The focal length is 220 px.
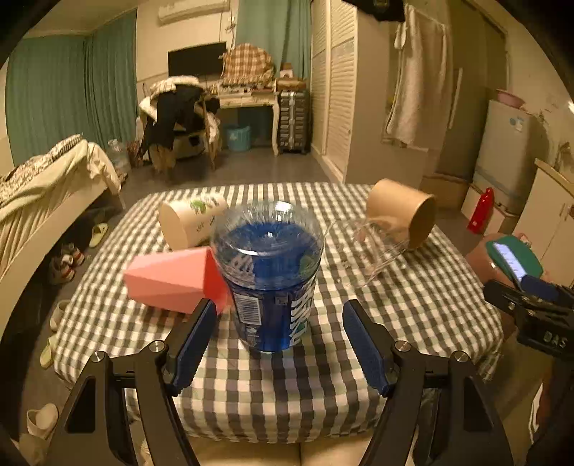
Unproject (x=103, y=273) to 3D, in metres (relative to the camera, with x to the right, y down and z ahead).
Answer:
(-0.242, 0.039, 0.232)

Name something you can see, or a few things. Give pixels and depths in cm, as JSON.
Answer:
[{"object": "pink cup", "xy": [172, 279], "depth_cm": 16.8}, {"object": "blue cup", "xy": [269, 276], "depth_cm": 11.8}]

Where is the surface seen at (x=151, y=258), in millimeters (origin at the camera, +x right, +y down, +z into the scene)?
(-122, 12, 187)

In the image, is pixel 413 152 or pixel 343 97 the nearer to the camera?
pixel 413 152

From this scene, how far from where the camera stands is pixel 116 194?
4.213ft

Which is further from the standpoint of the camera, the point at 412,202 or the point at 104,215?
the point at 104,215

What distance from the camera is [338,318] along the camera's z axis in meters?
0.200

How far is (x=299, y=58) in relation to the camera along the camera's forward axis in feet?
6.203

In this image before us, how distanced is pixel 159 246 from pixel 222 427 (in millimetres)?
245

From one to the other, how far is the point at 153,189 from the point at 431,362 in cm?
208.1

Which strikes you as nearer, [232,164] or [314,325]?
[314,325]

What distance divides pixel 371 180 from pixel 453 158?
81.5 centimetres

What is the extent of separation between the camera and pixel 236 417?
0.128 m

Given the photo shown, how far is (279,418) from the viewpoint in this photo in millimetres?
129

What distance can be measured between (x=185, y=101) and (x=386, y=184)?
1539mm

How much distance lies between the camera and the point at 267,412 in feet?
0.429

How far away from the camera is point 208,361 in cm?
16.2

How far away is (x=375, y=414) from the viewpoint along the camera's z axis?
0.135 meters
